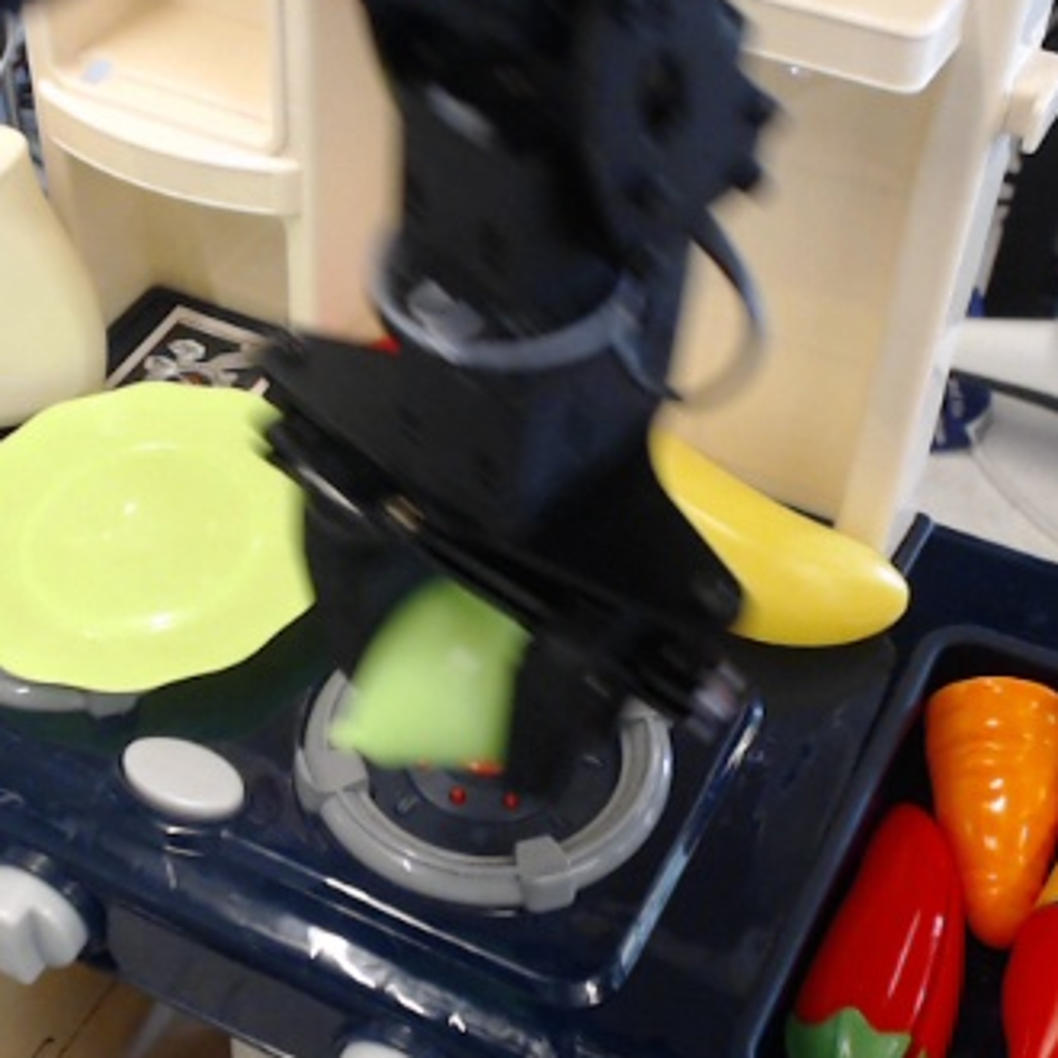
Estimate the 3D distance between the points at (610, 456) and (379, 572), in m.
0.055
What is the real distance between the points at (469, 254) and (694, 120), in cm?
3.8
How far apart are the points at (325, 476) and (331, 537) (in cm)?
1.1
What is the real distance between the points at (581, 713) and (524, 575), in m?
0.026
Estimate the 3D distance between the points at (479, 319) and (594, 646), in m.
0.065
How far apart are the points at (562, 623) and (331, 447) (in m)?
0.055
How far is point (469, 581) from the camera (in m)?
0.347
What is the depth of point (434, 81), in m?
0.270
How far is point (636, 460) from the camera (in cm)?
33.3
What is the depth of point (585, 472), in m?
0.328
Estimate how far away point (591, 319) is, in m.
0.289
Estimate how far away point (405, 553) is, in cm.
37.0
